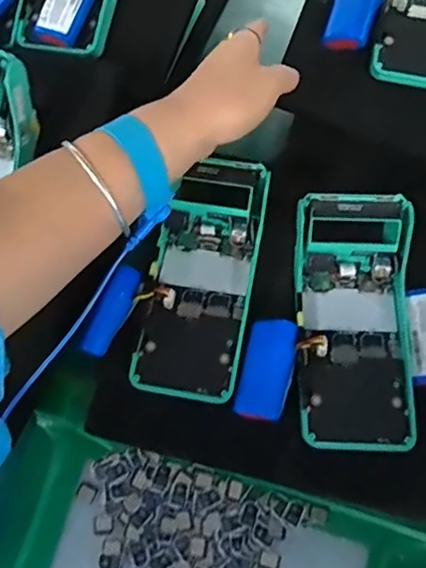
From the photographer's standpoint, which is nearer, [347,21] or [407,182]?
[347,21]

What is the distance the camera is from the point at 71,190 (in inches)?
11.86

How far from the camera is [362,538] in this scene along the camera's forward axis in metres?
0.37

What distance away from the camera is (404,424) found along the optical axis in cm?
36.0

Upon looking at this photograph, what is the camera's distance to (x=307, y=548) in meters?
0.37

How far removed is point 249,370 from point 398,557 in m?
0.15

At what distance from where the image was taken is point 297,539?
370 millimetres

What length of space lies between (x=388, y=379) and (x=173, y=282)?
0.17m

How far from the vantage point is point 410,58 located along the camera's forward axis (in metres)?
0.43

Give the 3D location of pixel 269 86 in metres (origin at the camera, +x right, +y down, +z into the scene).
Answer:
(0.037, -0.132, 0.359)

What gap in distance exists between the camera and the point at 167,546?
370 millimetres

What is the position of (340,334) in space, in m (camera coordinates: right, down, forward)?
(0.091, 0.036, 0.391)

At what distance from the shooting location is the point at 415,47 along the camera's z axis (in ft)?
1.42

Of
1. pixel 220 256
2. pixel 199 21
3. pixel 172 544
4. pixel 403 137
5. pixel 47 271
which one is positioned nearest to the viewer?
pixel 47 271

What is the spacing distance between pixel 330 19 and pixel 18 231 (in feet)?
1.01

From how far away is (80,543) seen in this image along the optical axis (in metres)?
0.37

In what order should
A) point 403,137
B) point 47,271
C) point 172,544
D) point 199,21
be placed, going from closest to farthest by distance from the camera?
point 47,271, point 172,544, point 403,137, point 199,21

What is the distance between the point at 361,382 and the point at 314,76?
260mm

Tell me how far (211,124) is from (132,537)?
0.28m

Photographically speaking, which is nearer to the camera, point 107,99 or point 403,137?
point 107,99

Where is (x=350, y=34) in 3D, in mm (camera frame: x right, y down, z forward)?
(109, -198, 425)

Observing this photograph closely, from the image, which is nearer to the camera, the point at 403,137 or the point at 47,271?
the point at 47,271

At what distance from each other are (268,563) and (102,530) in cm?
11.3
